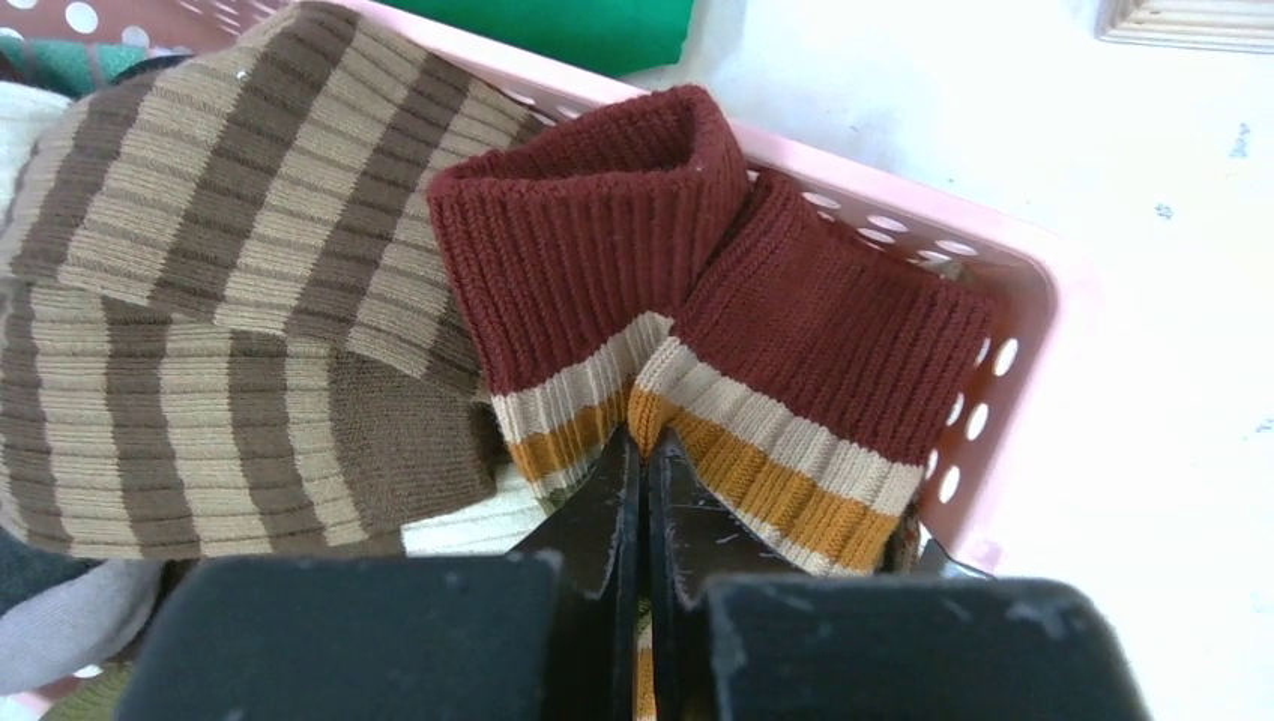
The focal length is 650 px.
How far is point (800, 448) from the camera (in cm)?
13.1
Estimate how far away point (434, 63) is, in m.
0.14
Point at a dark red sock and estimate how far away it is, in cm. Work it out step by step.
Location: (721, 286)
Opposite edges: (681, 309), (929, 453)
Apparent size = √((929 − 681)² + (453 − 309)²) = 287 px
Actual size ≈ 5.8 cm
Distance from the camera = focal length × actual size ÷ apparent size = 650 × 5.8 ÷ 287 = 13.1 cm
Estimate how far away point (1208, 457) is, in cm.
19.0
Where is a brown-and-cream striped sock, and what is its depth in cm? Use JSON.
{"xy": [226, 301], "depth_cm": 11.2}
